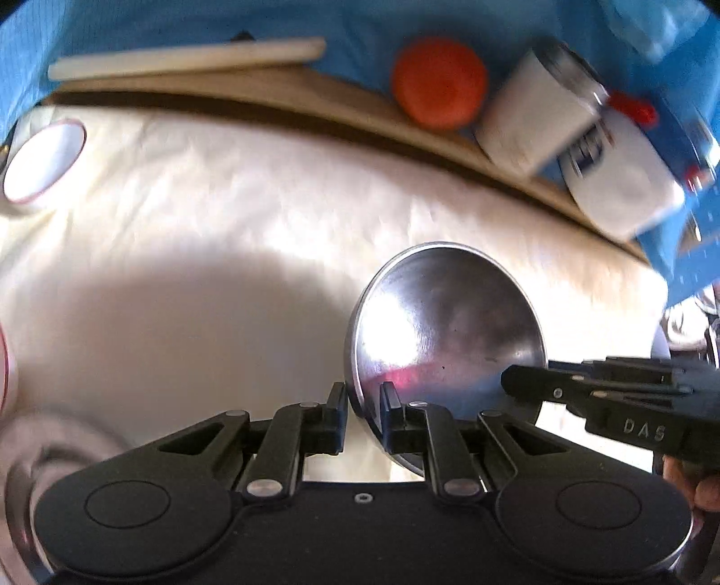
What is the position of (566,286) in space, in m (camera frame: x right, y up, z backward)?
(0.196, 0.022, -0.284)

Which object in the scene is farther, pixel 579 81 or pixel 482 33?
pixel 482 33

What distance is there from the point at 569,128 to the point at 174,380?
0.977 feet

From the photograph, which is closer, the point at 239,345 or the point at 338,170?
the point at 239,345

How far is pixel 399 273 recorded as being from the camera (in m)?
0.16

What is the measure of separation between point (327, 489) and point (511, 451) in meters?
0.04

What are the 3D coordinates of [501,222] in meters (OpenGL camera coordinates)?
(0.124, 0.079, -0.279)

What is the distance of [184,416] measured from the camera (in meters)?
0.16

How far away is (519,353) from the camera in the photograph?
17.7 cm

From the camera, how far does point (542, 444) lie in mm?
76

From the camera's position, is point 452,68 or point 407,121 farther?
point 407,121

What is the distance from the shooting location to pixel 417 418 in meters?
0.10

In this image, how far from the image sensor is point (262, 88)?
19.0cm

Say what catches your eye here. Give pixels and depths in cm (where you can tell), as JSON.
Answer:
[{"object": "wooden board", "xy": [252, 90], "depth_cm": 18.9}, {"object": "red-rimmed white dish", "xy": [42, 162]}, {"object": "cream cloth", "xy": [216, 252], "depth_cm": 20.2}]

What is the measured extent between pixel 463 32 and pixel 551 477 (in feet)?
0.84

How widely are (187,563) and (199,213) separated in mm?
220

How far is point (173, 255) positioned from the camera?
0.627ft

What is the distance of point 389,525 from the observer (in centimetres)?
5.0
